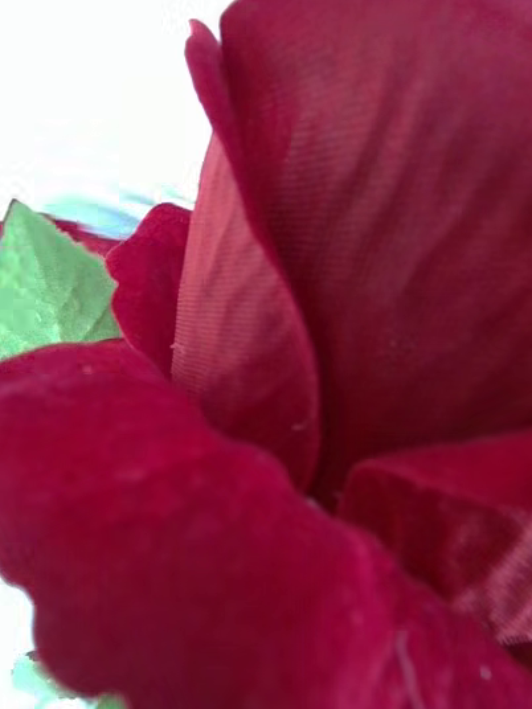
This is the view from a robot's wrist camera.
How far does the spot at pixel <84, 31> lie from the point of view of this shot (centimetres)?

23.4

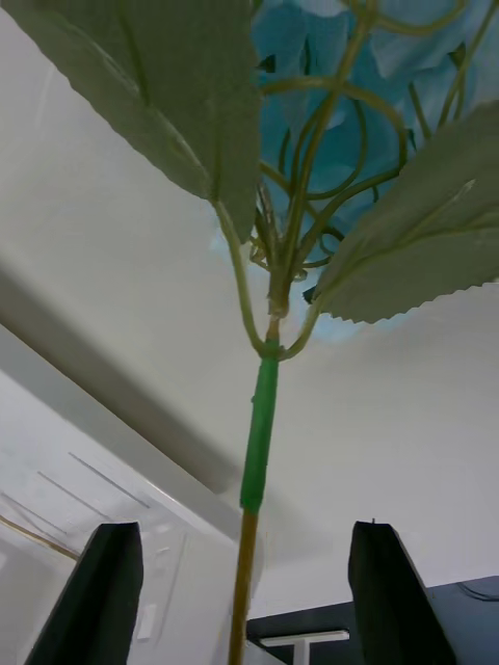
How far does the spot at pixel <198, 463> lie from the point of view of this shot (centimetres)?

28.0

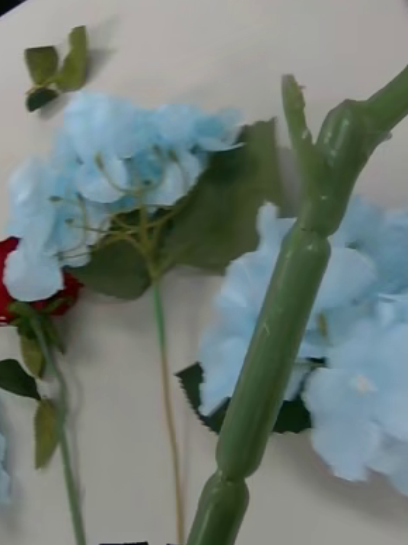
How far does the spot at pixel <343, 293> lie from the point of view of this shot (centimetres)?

22.0

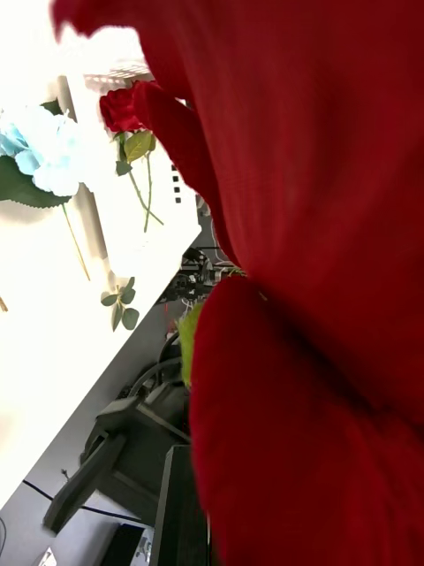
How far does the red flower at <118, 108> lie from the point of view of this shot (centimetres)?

59.1

